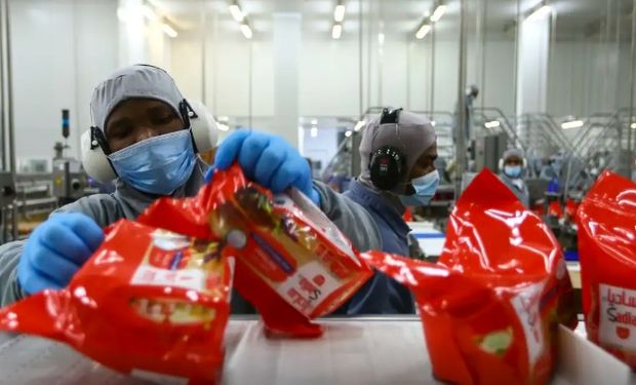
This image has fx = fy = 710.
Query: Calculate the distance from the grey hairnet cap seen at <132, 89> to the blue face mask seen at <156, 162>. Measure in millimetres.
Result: ~154 mm.
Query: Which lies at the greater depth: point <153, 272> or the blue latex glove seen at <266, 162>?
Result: The blue latex glove seen at <266, 162>.
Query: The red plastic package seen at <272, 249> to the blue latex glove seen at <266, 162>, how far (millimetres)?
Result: ~122 mm.
